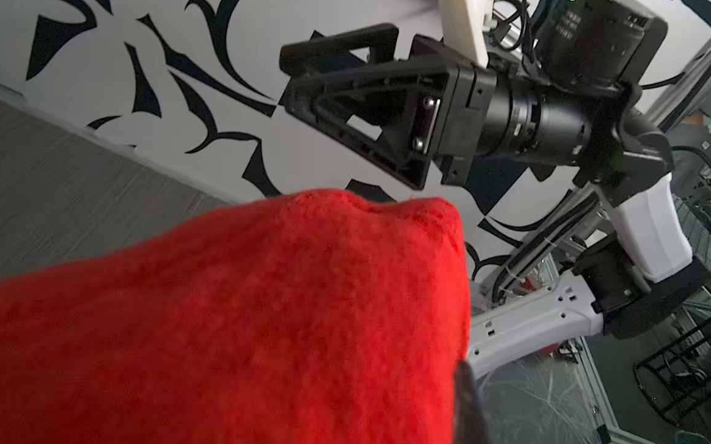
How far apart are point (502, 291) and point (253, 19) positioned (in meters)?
0.675

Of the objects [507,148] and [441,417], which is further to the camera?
[507,148]

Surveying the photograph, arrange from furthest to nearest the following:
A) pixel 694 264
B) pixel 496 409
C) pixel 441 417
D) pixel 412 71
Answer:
pixel 496 409
pixel 694 264
pixel 412 71
pixel 441 417

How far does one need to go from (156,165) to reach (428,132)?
653 millimetres

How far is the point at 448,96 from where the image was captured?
19.6 centimetres

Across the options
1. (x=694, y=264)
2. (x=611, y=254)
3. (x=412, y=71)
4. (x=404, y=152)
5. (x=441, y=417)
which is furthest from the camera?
(x=611, y=254)

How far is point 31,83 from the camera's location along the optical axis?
2.277 ft

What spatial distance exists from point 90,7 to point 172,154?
0.750 ft

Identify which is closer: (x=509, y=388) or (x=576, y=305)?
(x=576, y=305)

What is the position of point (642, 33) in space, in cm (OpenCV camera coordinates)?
(17.2, -10.5, 20.7)

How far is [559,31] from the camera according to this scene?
0.722 ft

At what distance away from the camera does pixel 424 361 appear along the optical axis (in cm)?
8.3

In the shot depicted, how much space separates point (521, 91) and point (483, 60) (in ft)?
0.155

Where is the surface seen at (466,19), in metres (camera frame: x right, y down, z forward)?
(0.062, -0.105, 0.209)

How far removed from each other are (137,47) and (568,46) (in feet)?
2.070

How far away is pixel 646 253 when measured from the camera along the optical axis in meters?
0.379

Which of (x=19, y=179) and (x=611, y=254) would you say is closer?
(x=611, y=254)

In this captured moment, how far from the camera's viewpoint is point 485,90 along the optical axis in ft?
0.667

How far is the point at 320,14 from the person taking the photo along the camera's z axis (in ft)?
1.921

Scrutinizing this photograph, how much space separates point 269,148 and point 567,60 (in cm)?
57.8

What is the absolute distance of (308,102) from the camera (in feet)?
0.689

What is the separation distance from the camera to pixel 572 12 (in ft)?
0.694

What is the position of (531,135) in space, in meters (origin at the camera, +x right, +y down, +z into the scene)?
(0.118, -0.054, 0.252)
